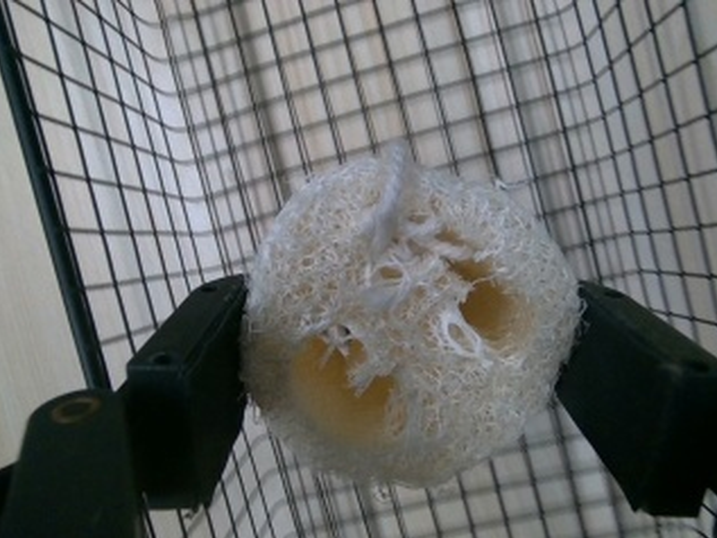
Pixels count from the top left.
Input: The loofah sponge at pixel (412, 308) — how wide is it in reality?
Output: Somewhere near 5cm.
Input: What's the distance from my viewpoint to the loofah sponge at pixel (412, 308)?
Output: Depth: 7cm.
